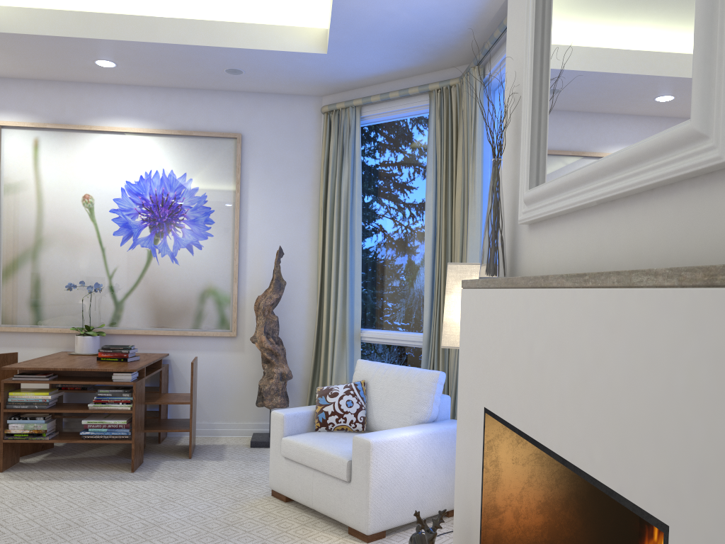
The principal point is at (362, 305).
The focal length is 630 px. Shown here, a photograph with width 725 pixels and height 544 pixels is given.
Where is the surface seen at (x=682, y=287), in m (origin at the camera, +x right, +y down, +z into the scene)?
(0.43, -0.02, 0.85)

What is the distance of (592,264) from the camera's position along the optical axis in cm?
132

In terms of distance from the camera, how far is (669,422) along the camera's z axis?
86 centimetres

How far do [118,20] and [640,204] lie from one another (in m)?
3.47

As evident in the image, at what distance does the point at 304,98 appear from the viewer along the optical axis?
457 centimetres

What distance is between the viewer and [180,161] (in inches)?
177

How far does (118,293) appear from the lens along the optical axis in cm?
447

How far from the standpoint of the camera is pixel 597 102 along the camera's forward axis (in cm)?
130

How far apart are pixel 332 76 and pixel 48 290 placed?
97.3 inches

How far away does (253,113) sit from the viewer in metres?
4.54

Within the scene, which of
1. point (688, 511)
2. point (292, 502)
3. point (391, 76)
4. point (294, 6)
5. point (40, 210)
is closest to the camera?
point (688, 511)

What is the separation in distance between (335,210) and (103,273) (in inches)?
67.4

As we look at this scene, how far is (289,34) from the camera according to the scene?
3725 mm

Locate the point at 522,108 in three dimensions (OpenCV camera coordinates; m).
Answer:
(0.43, -0.53, 1.68)

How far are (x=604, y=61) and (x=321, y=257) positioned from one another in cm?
332

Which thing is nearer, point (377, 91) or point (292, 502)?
point (292, 502)

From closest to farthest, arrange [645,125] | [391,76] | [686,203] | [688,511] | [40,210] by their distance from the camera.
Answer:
[688,511] → [686,203] → [645,125] → [391,76] → [40,210]

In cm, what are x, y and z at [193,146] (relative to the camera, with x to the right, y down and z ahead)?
(-121, -114, 449)

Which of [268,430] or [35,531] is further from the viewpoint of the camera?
[268,430]

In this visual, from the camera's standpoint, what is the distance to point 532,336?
1.38 meters

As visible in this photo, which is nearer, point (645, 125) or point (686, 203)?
point (686, 203)

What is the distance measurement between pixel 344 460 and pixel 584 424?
182 cm

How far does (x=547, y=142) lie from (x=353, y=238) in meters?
2.84
